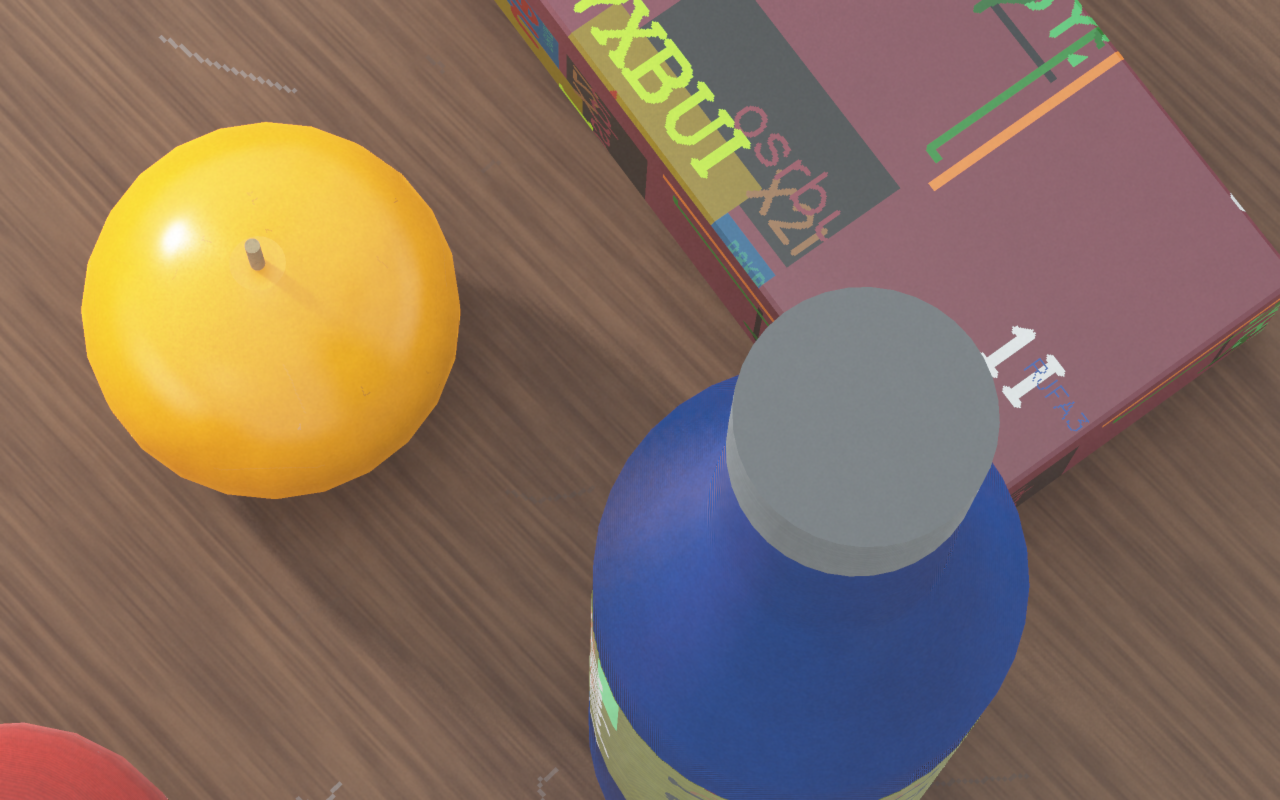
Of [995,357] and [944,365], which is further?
[995,357]

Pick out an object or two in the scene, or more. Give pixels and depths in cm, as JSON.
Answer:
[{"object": "bottle", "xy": [809, 568], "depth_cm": 41.4}]

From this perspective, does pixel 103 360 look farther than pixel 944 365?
Yes

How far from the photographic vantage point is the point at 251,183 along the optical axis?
58.5 centimetres

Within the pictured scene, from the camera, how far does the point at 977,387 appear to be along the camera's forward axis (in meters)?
0.399

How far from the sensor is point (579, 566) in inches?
24.74

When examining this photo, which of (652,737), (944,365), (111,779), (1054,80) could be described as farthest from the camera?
(1054,80)

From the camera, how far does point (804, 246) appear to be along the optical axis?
1.992 ft

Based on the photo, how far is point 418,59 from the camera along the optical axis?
2.134 ft

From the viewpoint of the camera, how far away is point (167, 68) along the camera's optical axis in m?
0.649

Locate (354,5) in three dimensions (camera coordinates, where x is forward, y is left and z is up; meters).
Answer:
(0.653, 0.052, 0.072)

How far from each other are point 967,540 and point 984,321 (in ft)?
0.503

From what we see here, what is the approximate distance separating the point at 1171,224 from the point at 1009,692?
8.7 cm

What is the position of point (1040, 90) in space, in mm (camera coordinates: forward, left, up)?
(615, -69, 54)

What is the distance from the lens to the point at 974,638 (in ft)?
1.535

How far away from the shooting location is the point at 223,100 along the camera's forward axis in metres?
0.648

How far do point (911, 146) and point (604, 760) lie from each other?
120 millimetres
